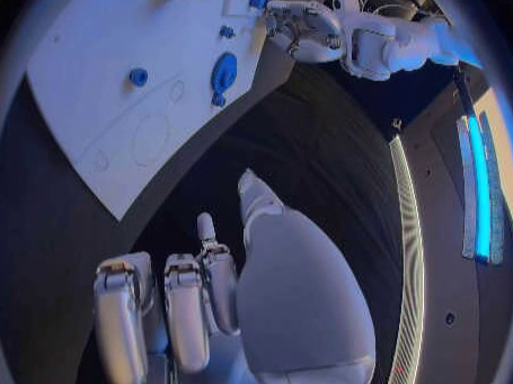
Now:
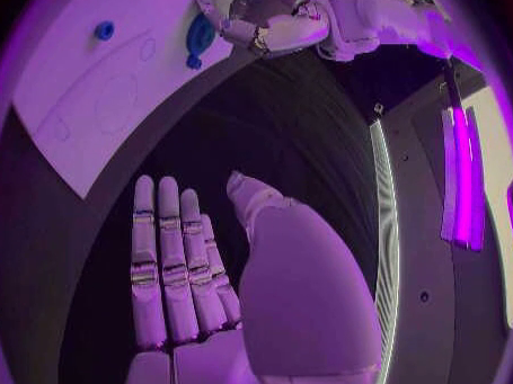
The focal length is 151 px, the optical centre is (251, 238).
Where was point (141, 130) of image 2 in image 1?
[172, 161]
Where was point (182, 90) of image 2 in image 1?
[208, 125]
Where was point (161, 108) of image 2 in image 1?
[190, 142]
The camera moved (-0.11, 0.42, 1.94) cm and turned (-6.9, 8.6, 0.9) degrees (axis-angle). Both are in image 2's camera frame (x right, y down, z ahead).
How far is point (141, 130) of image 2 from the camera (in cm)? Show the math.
Same point in image 1: (172, 161)
Lens distortion: too large to triangulate
Depth ≈ 17.7 cm
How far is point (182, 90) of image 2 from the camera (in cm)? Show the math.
Same point in image 1: (208, 125)
Lens distortion: too large to triangulate
Depth ≈ 21.1 cm
